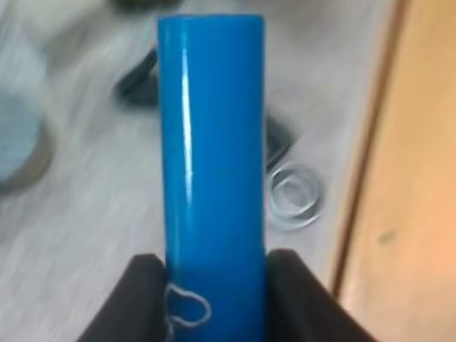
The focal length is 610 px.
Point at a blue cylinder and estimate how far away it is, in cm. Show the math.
Position in the image: (211, 54)
Endpoints: (163, 178), (262, 178)
Span in the image = 262 - 163 = 99 px
Real span ≈ 1.4 cm
Depth = focal length · real span / span in the image = 610 · 1.4 / 99 = 8.6 cm
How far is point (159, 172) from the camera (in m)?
0.31
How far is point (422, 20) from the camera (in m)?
0.33
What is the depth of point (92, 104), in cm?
32.7
